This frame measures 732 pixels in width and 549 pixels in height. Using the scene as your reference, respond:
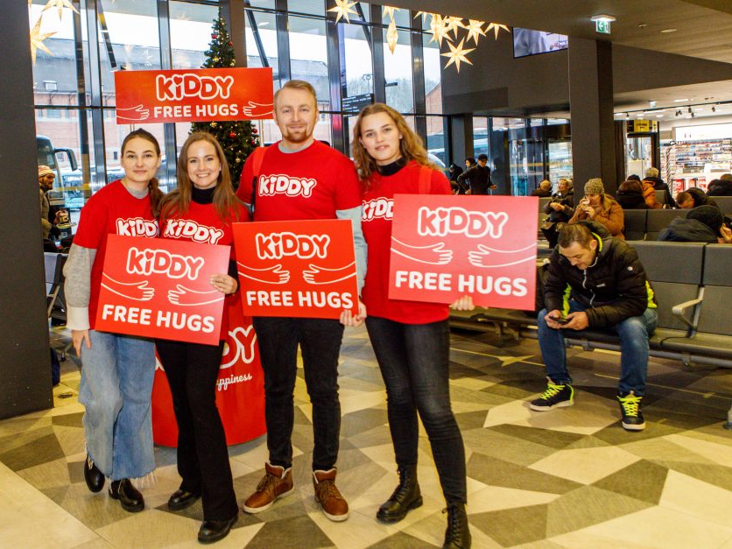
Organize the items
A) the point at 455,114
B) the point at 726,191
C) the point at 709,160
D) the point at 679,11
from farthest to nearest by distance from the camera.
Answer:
1. the point at 709,160
2. the point at 455,114
3. the point at 726,191
4. the point at 679,11

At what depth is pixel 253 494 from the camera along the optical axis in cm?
310

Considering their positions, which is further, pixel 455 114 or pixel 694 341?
pixel 455 114

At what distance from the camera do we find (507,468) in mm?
3462

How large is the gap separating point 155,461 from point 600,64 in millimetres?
9512

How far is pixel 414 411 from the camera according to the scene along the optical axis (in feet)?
9.24

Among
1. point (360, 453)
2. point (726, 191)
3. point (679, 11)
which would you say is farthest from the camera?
point (726, 191)

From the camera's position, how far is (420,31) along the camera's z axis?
741 inches

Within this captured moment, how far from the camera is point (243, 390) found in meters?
3.83

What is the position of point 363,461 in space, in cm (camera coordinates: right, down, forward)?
(-1, 93, 362)

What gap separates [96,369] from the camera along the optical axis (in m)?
3.01

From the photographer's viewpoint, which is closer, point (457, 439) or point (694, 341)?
point (457, 439)

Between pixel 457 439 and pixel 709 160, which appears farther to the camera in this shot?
pixel 709 160

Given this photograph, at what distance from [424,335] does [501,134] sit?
1940 cm

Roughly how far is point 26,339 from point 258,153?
103 inches

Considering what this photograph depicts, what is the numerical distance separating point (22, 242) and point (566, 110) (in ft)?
58.5

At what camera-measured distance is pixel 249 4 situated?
50.5ft

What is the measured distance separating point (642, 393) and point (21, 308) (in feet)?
12.4

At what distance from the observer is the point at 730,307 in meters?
4.32

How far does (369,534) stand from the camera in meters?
2.82

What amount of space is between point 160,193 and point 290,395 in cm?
102

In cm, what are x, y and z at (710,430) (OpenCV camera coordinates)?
(185, 83, 387)

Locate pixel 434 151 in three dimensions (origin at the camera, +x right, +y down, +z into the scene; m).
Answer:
(1.89, -3.39, 19.98)
